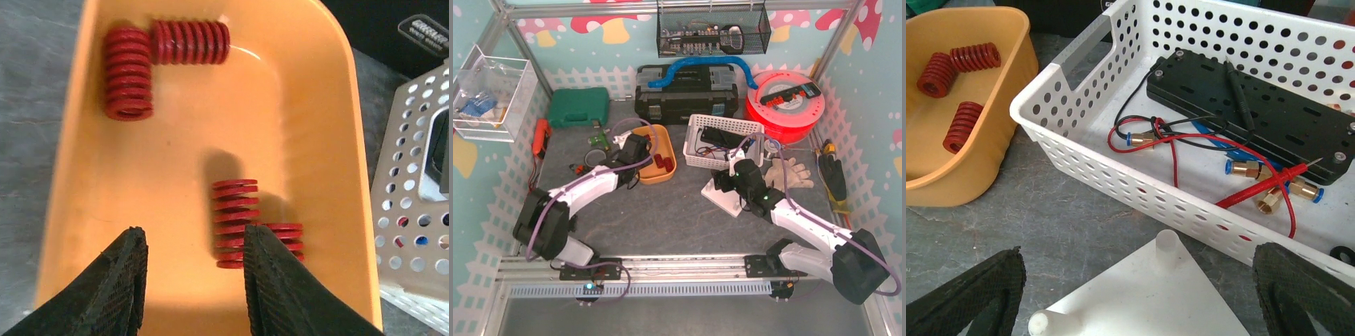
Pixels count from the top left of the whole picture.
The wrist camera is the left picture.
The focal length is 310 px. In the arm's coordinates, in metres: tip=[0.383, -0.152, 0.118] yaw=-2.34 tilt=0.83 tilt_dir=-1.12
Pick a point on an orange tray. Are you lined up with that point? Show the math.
Orange tray: at (302, 104)
Spot straight below the gripper: (140, 254)
Offset right in the image ≈ 0.111 m
Offset up in the image ≈ 0.106 m
Image right, in the arm's axes = (cos(yaw), sin(yaw)) = (cos(-2.34), sin(-2.34)) = (-0.696, -0.718)
Image up, in the arm's axes = (-sin(yaw), cos(yaw)) = (0.718, -0.696)
Move = offset right * image right + offset up * image up = 0.111 * (-0.696, -0.718) + 0.106 * (0.718, -0.696) = (-0.001, -0.153) m
Goal = tip + move = (0.383, -0.152) + (-0.001, -0.153) = (0.382, -0.305) m
Distance to move = sqrt((-0.001)^2 + (-0.153)^2) = 0.153 m
Lined up (within 0.02 m)? 0.153 >= 0.02, so no
